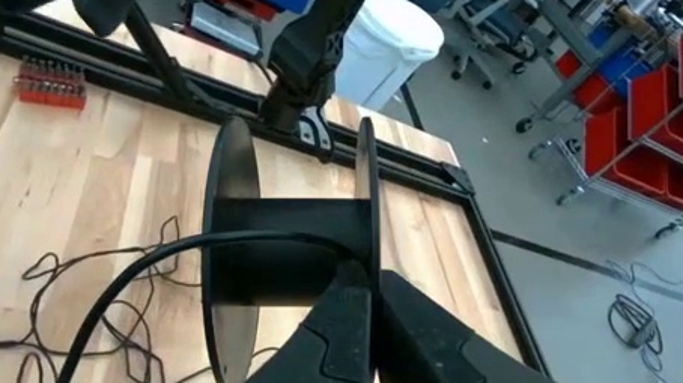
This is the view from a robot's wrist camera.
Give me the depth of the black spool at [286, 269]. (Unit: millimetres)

Approx. 124 millimetres

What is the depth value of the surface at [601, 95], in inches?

Approx. 125.6 inches

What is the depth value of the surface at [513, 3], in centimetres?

Approx. 354.9 centimetres

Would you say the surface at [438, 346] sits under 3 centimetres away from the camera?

No

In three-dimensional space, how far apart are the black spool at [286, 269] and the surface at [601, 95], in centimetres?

Approx. 355.7 centimetres

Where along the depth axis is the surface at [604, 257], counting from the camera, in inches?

Approx. 114.7 inches

